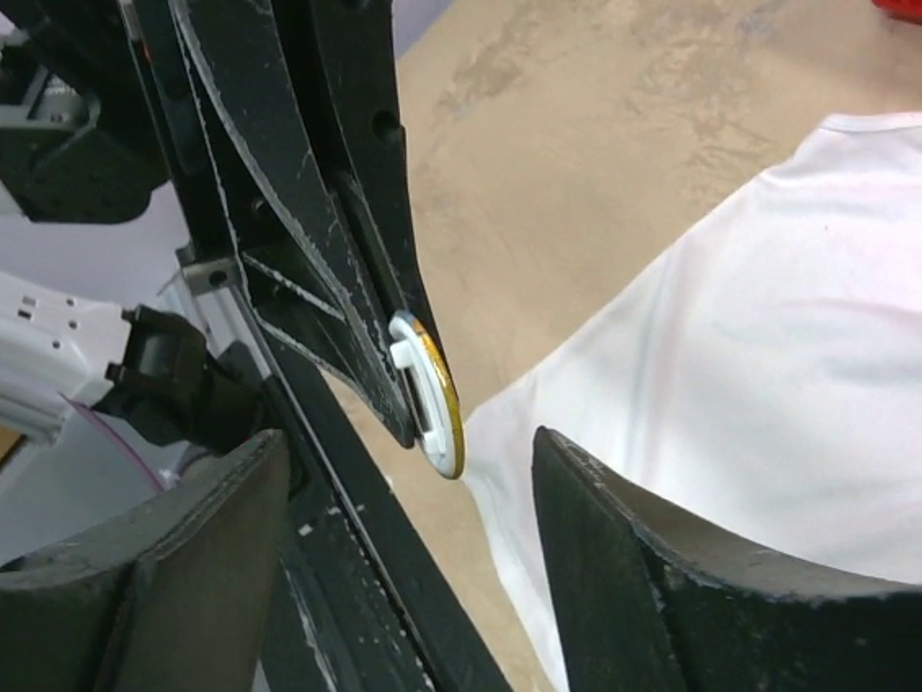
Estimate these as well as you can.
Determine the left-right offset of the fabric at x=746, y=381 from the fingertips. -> 0.19 meters right.
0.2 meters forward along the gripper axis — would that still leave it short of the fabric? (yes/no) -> No.
